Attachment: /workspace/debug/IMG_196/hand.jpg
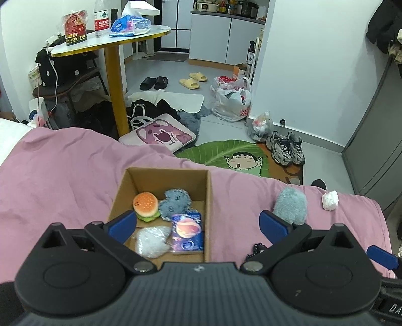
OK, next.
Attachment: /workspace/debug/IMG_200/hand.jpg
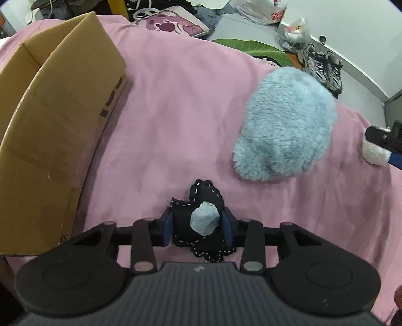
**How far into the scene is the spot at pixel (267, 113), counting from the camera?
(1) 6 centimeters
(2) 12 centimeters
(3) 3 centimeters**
2

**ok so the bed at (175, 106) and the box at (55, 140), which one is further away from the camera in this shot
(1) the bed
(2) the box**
1

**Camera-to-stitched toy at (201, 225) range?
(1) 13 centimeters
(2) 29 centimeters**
1

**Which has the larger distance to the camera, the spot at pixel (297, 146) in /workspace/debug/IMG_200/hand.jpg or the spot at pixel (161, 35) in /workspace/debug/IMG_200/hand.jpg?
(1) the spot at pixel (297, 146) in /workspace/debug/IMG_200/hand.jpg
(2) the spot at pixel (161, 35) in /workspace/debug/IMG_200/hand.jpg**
2

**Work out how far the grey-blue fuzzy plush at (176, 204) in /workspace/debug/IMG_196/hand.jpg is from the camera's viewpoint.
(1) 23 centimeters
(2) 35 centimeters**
2

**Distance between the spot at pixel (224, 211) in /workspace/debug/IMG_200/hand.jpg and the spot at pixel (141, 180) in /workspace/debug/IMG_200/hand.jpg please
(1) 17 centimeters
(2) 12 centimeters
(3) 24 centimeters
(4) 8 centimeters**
4

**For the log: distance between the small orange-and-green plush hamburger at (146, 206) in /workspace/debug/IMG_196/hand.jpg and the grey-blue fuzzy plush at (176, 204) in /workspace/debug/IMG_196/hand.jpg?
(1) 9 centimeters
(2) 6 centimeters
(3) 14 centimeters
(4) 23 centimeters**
2

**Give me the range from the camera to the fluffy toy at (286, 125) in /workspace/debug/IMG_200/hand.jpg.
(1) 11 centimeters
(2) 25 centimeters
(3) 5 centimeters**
1

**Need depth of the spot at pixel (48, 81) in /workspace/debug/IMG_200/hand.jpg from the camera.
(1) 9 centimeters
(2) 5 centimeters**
1

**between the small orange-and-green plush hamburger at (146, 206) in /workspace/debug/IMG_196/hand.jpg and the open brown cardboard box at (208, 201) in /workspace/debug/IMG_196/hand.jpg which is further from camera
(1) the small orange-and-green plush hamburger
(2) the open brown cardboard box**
1

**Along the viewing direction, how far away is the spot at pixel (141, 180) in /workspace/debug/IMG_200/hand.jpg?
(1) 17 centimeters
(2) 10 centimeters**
1

